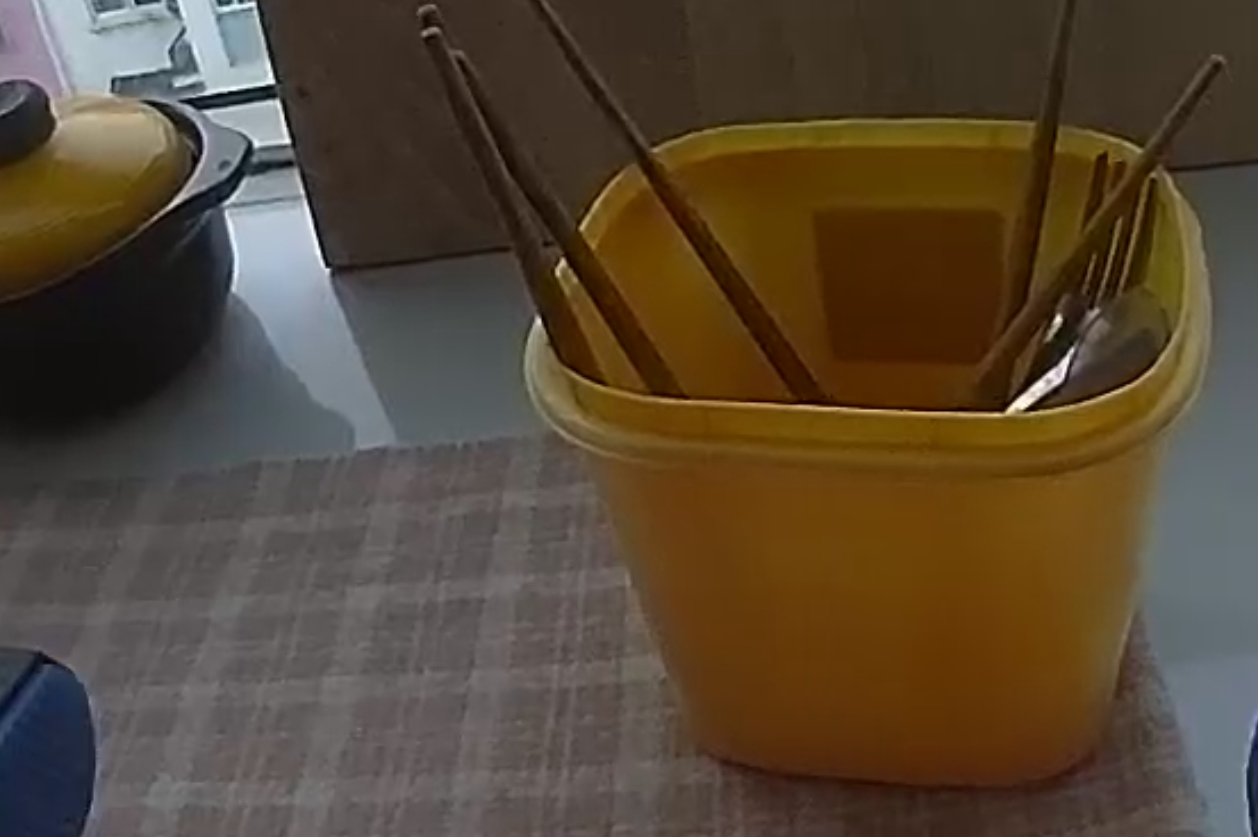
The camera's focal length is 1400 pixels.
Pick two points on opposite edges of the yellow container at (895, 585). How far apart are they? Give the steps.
Physical span ≈ 16.9 cm
Opposite edges: (867, 123), (867, 779)
Span in pixels = 779 − 123 = 656 px
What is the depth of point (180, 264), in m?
0.54
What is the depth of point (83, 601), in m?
0.45
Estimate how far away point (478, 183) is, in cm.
58.8
